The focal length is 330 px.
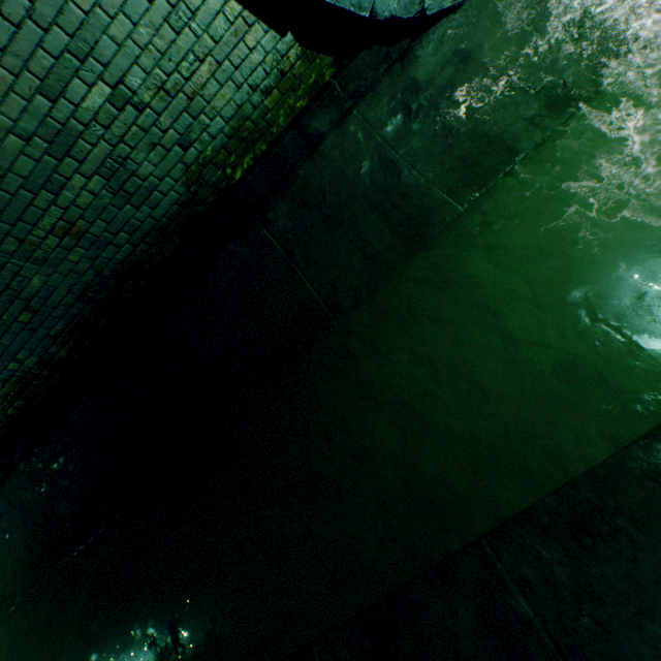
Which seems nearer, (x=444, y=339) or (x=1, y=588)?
(x=444, y=339)

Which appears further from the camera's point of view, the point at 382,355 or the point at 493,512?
the point at 382,355

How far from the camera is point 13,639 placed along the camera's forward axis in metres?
3.75

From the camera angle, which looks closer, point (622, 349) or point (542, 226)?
point (622, 349)

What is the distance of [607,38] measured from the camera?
2.22 m

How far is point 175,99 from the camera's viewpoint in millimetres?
2357

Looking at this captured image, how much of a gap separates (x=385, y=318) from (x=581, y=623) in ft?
6.26

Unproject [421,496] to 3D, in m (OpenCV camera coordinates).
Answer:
(0.57, 1.04, 2.07)

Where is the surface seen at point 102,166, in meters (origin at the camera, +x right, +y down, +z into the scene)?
(-1.68, -1.21, 2.44)

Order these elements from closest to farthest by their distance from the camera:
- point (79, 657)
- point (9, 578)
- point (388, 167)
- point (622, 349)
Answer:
point (622, 349) < point (388, 167) < point (79, 657) < point (9, 578)

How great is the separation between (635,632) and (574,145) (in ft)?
8.84

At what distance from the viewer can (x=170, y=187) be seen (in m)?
2.76

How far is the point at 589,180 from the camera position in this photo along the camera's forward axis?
7.02 feet

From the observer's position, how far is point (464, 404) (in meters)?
2.11

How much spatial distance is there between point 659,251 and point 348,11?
265cm

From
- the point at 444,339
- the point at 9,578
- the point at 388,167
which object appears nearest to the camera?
the point at 444,339

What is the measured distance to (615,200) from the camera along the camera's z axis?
203cm

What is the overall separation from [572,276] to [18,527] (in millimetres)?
6258

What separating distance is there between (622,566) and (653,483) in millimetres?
387

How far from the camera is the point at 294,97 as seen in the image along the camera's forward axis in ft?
8.89

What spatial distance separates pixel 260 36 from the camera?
233 cm

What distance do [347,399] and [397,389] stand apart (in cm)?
40

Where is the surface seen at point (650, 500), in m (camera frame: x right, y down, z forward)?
(1.43, 0.76, 1.47)
